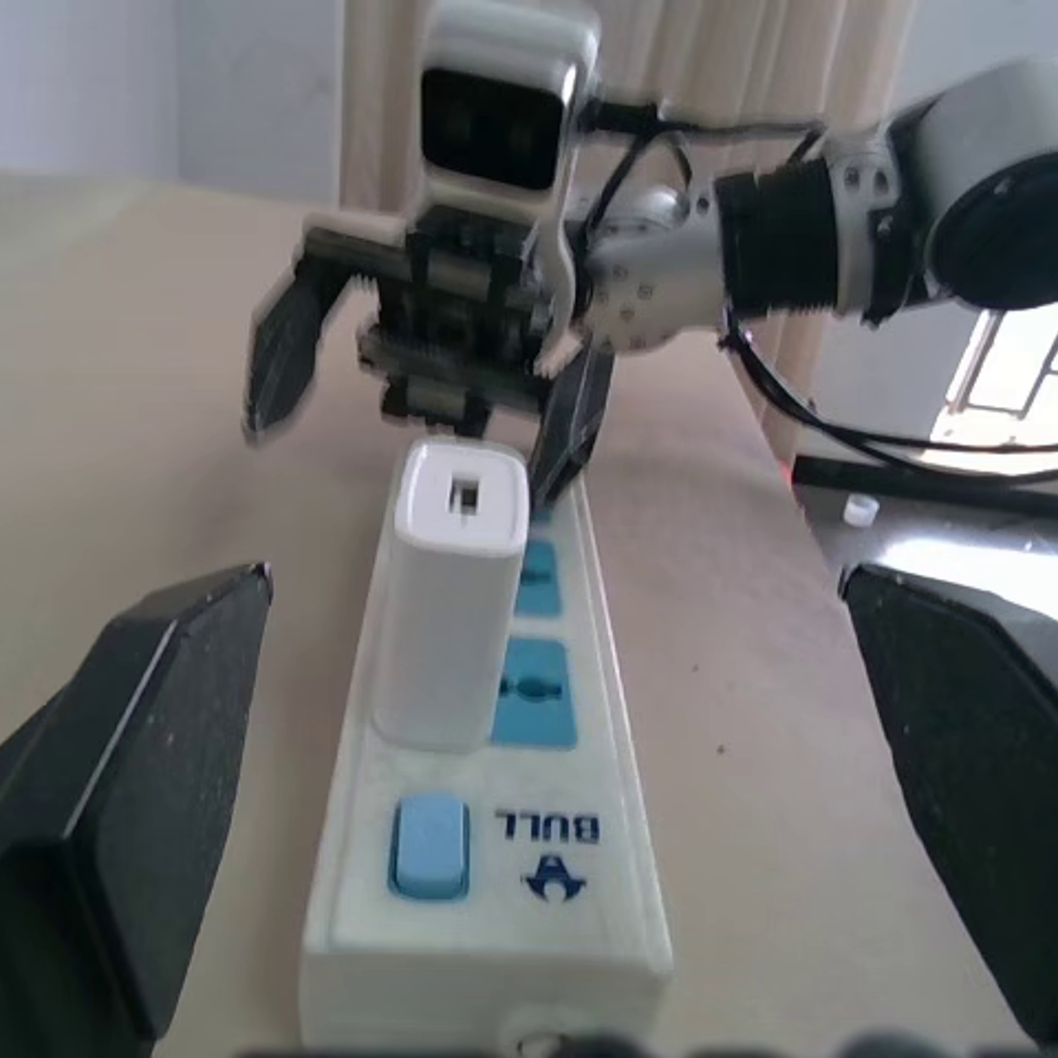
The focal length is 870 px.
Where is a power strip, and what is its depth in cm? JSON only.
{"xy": [510, 935], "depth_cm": 13.6}
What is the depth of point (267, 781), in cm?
19.1
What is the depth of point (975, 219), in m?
0.267
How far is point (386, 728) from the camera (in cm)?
16.6
